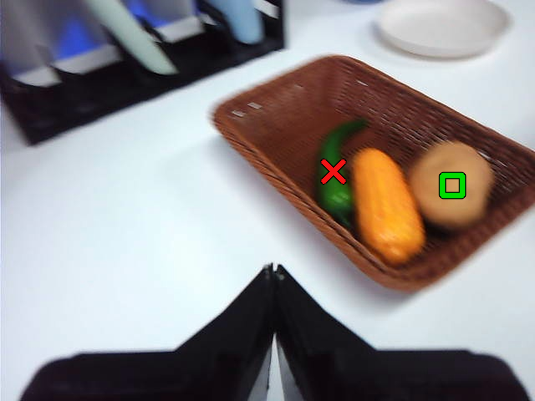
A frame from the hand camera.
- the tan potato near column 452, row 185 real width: 6 cm
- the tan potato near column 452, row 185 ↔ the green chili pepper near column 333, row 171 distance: 11 cm
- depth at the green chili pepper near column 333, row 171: 36 cm
